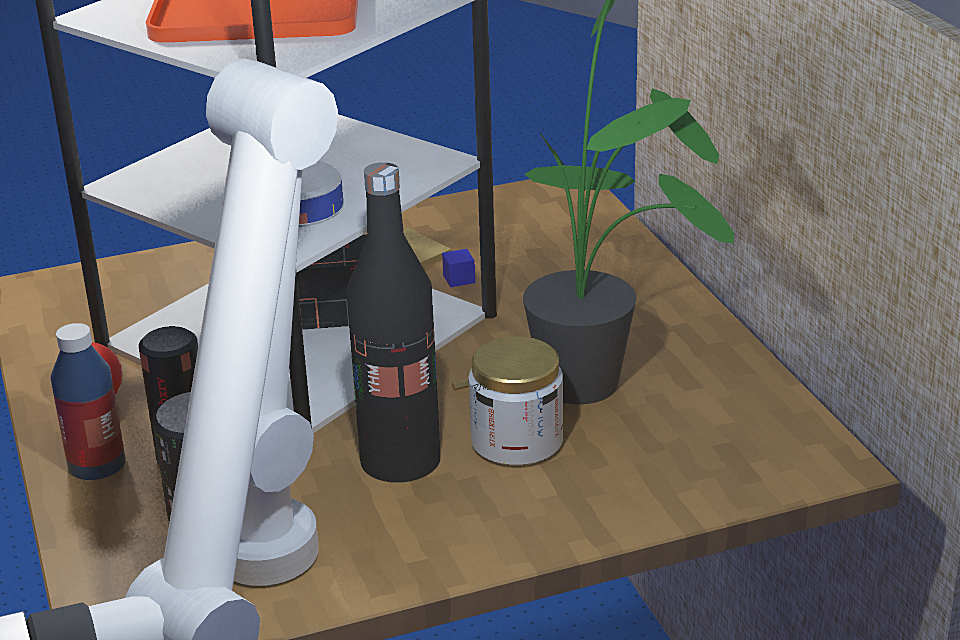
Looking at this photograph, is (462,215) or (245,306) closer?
(245,306)

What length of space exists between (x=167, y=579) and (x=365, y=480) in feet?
1.17

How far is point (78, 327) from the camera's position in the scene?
149.9 cm

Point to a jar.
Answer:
(516, 401)

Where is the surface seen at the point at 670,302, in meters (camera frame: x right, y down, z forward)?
(0.208, -0.019, 1.797)

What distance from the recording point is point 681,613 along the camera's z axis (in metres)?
2.29

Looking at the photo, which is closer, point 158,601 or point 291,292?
point 158,601

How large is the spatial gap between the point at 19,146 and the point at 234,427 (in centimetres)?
289.6

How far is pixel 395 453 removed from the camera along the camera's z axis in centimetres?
150.8

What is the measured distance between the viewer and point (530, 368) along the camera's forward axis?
1.51 metres

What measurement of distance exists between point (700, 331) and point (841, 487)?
0.30m

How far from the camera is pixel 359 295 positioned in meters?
1.44

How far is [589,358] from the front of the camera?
1.59 meters

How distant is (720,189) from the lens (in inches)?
75.00

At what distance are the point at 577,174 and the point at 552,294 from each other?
120 mm

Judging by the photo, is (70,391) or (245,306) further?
(70,391)

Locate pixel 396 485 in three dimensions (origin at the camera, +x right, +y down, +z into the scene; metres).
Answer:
(-0.077, 0.153, 1.521)

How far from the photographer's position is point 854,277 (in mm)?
1651
